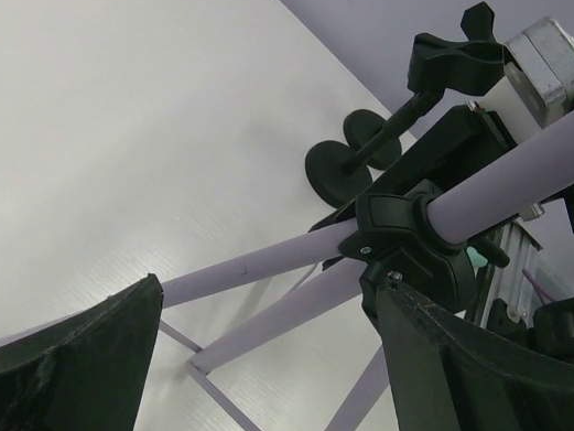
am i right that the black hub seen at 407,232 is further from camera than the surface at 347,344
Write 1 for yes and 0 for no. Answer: 0
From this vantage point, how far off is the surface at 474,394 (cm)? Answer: About 7.3 centimetres
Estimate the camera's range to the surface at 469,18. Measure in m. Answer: About 0.546 metres
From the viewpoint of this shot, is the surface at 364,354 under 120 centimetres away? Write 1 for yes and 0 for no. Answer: 1
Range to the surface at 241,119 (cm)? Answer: About 57.1 centimetres
